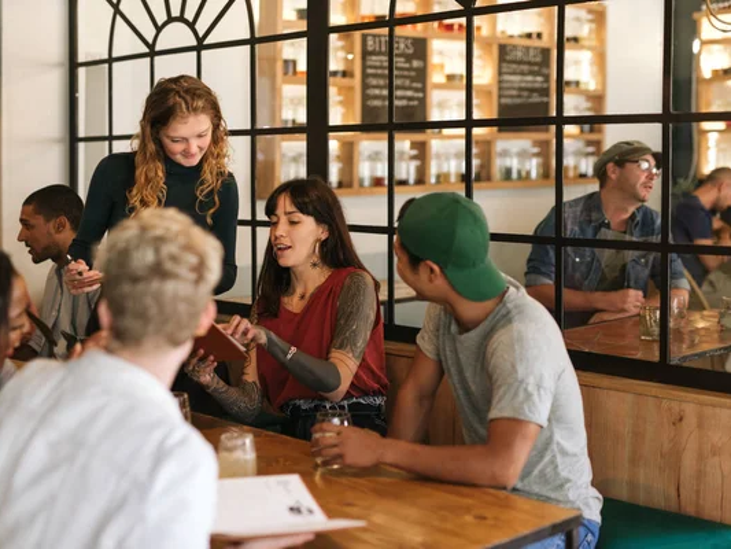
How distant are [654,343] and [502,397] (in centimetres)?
104

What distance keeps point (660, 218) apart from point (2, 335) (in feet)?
6.29

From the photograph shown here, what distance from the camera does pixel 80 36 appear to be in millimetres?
5449

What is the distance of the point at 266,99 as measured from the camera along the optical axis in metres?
4.40

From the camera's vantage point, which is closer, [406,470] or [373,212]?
[406,470]

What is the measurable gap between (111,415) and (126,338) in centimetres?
12

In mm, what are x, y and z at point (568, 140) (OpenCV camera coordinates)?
(606, -399, 3333)

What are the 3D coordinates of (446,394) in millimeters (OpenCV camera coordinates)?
(250, 371, 3453)

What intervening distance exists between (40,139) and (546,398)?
3902 millimetres

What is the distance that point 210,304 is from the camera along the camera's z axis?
5.08 ft

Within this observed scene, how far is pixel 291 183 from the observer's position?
331cm

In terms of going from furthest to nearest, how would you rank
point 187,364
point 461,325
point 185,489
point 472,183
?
point 472,183
point 187,364
point 461,325
point 185,489

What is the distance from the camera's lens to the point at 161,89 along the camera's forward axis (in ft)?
11.0

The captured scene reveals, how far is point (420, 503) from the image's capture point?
211cm

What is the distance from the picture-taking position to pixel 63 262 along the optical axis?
14.1 ft

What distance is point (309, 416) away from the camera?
10.5 feet

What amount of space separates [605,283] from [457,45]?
976mm

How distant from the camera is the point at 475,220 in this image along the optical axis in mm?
2345

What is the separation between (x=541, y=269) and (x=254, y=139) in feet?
5.13

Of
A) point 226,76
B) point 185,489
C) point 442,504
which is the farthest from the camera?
point 226,76

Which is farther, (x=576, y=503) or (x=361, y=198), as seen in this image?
(x=361, y=198)

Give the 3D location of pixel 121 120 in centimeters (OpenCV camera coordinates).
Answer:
(-116, -73, 529)

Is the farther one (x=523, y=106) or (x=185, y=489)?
(x=523, y=106)
